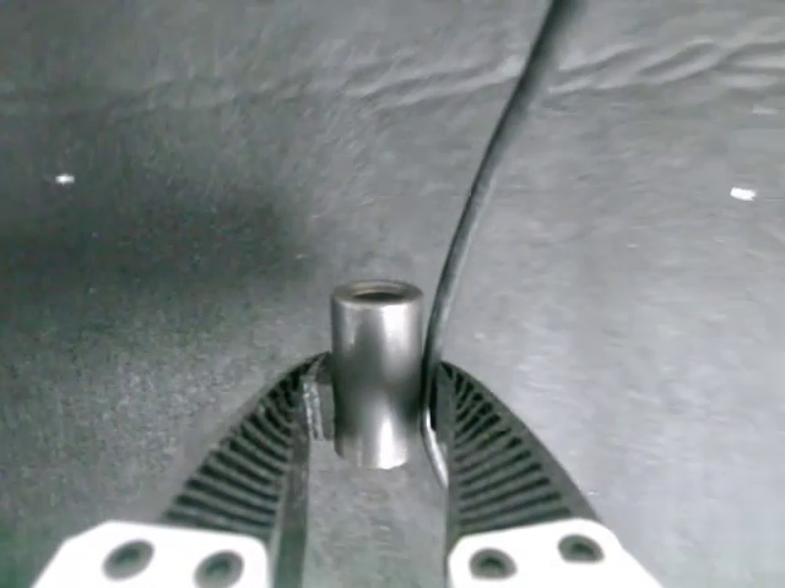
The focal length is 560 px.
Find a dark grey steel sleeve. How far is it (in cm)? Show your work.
Position in the image: (377, 315)
Edge pixels: (333, 374), (420, 374)
Apparent size = 420 - 333 = 87 px
Real size ≈ 1.9 cm
Distance = focal length × real size / apparent size = 560 × 1.9 / 87 = 12.2 cm
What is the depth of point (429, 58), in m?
0.178
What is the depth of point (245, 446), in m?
0.097
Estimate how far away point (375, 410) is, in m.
0.118
